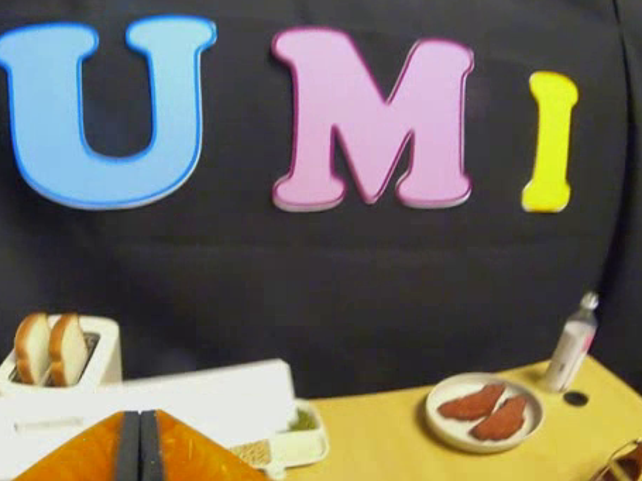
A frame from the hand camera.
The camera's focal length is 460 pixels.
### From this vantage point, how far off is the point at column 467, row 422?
25.2 in

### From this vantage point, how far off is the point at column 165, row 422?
5.7 in

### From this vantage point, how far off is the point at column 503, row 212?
31.0 in

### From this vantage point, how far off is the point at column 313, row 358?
29.8 in

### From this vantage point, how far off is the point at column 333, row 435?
24.4 in

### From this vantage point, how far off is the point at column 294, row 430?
23.9 in

